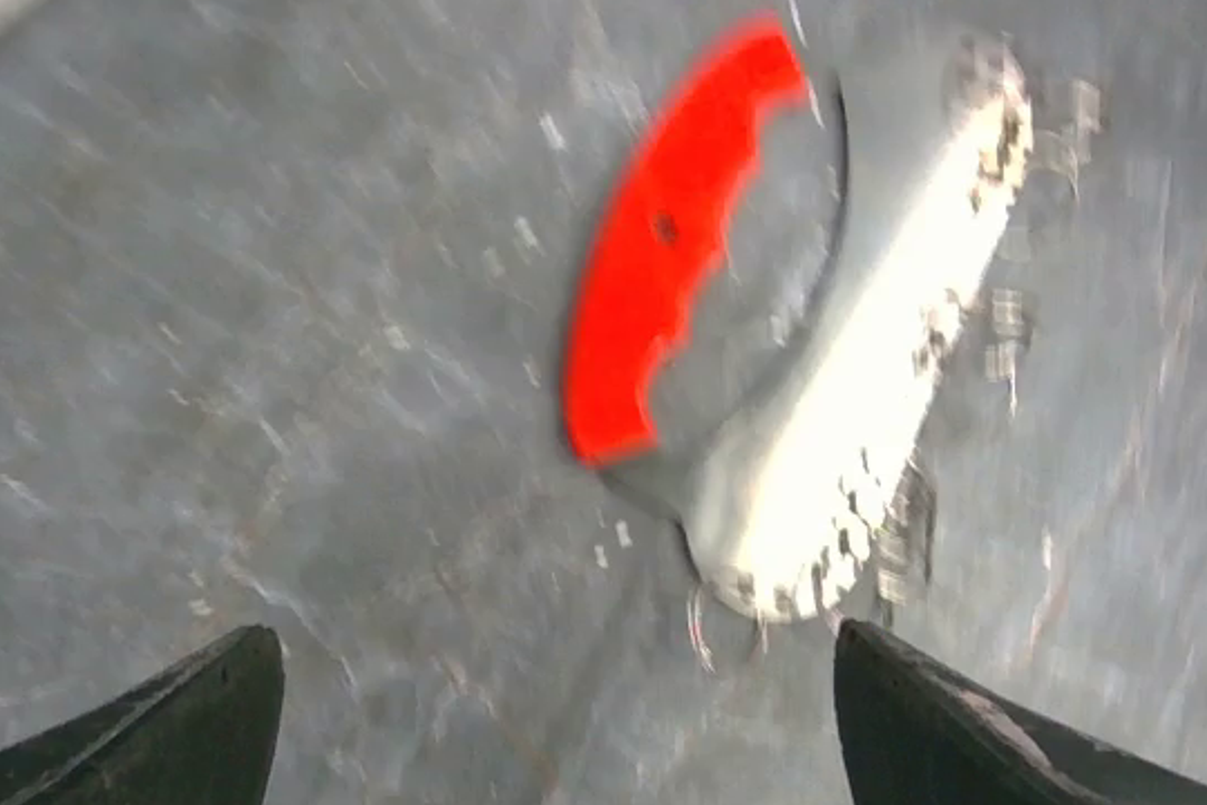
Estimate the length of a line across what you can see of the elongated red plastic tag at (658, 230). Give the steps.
True size: about 3.0 cm
Endpoints: (611, 209), (723, 259)
Apparent size = sqrt((723 - 611)^2 + (259 - 209)^2) = 123 px
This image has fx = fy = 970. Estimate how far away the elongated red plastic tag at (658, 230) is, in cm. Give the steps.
Distance from the camera = focal length * true size / apparent size = 970 * 3.0 / 123 = 23.7 cm
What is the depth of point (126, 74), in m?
0.24
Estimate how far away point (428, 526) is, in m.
0.23
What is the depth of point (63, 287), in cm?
23.4
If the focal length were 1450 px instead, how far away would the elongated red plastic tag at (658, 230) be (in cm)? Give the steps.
Distance from the camera = focal length * true size / apparent size = 1450 * 3.0 / 123 = 35.4 cm
